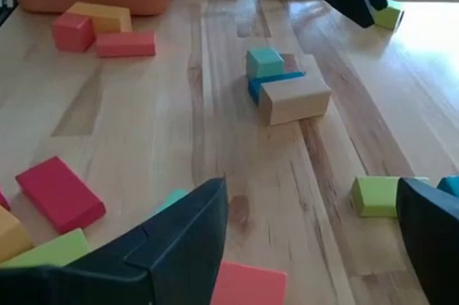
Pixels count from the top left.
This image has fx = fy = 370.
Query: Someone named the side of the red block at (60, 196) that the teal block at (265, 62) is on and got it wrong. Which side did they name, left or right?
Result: Left
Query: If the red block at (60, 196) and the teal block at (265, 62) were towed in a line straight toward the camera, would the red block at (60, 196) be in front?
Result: Yes
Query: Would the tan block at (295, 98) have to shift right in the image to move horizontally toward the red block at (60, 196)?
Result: No
